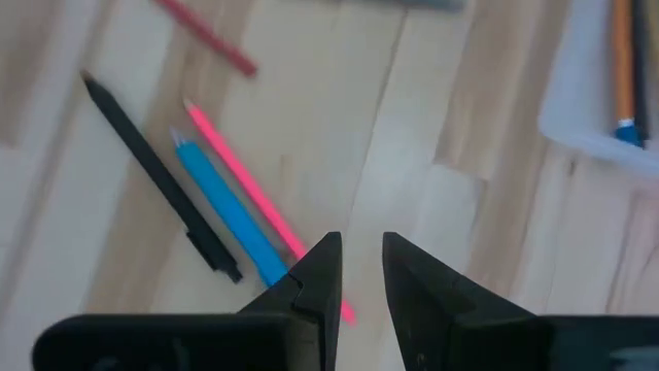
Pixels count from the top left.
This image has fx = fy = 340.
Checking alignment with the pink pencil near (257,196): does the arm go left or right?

Left.

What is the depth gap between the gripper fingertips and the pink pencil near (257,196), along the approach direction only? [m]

0.091 metres.

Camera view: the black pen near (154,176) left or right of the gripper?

Left.

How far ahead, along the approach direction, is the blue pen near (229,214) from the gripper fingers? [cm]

8.2 centimetres.

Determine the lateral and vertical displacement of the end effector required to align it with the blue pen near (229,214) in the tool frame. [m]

0.070 metres to the left, then 0.028 metres down.

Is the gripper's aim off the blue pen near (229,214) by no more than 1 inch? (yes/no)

No.

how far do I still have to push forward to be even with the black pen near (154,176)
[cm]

8.5 centimetres.

